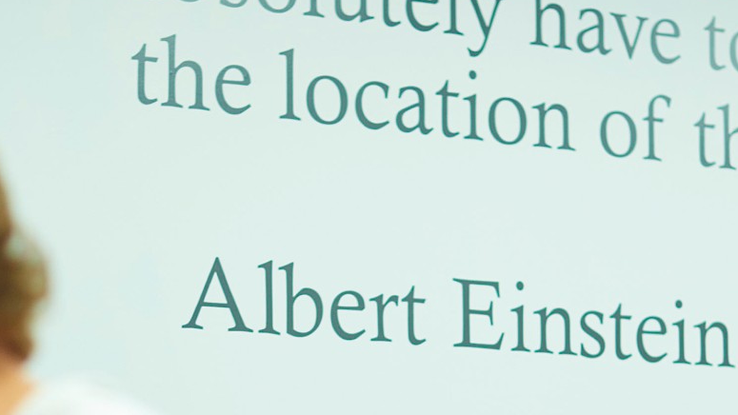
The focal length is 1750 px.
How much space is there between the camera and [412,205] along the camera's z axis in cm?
420

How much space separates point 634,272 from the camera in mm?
4434

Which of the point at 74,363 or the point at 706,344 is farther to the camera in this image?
the point at 706,344

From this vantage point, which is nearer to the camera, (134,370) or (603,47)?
(134,370)

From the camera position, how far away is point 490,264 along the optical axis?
4.25m

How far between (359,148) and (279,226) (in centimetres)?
29

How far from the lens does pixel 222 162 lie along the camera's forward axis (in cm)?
401

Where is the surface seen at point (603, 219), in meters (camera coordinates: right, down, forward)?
(0.59, 0.03, 4.43)

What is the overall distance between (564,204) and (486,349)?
0.45 meters

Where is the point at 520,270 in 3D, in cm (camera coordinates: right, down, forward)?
(37, 16, 429)

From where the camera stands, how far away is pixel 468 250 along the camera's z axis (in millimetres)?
4233

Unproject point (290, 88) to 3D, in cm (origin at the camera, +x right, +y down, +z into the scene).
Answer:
(-18, -28, 413)

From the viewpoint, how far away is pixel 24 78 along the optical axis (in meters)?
3.82

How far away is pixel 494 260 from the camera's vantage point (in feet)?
14.0

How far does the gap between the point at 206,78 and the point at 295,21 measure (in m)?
0.29

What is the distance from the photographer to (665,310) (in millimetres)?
4447

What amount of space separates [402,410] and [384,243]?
0.40 metres

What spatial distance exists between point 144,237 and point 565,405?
1.13m

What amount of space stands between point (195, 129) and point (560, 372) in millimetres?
1079

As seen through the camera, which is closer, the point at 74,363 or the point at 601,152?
the point at 74,363

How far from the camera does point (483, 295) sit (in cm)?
422
